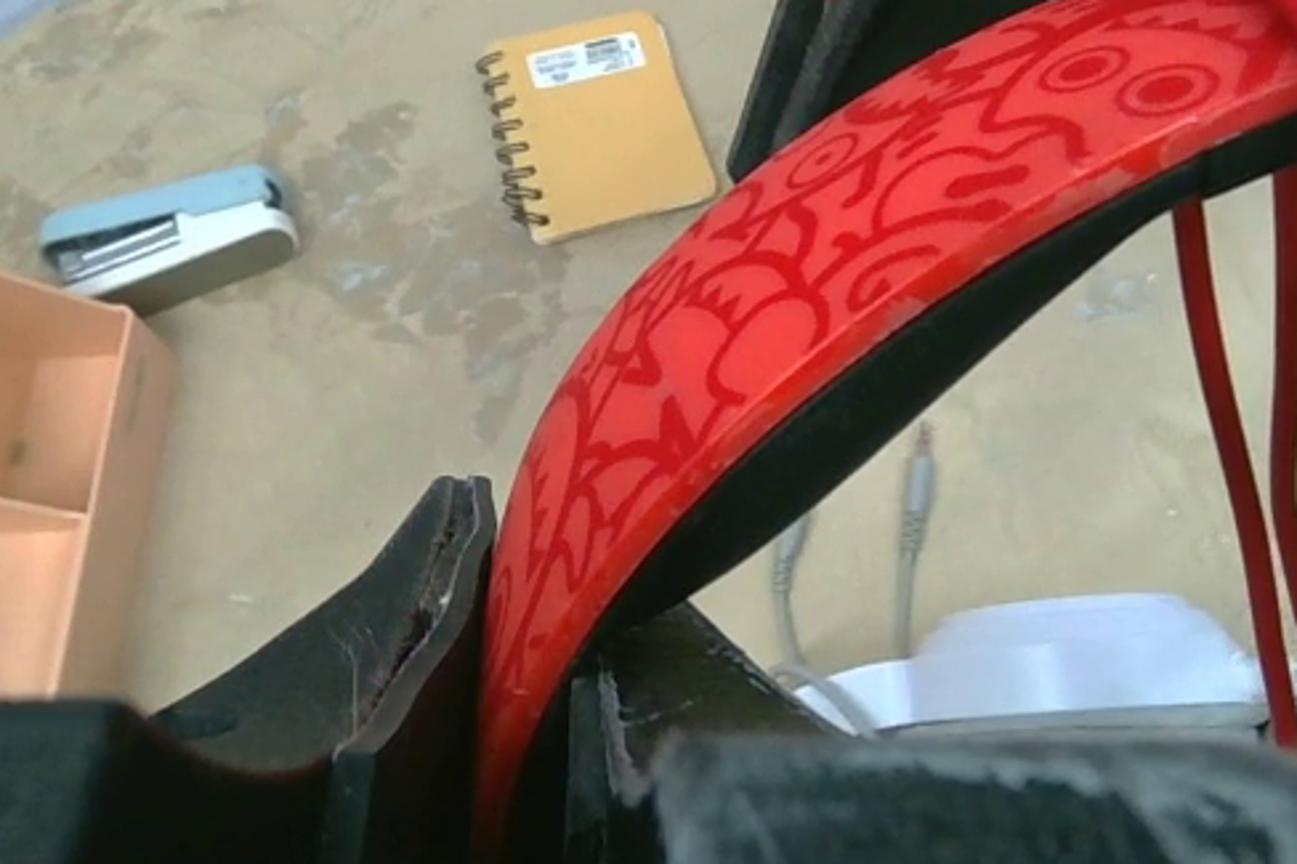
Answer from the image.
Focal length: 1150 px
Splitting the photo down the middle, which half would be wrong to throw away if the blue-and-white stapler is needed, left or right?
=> left
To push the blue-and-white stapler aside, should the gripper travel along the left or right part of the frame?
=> left
